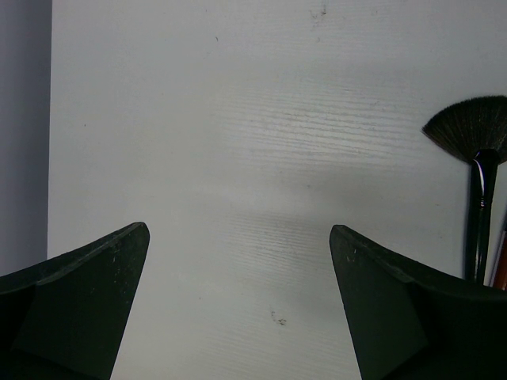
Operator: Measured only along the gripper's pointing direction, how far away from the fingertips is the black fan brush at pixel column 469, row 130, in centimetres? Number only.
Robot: 10
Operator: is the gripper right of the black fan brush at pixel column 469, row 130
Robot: No
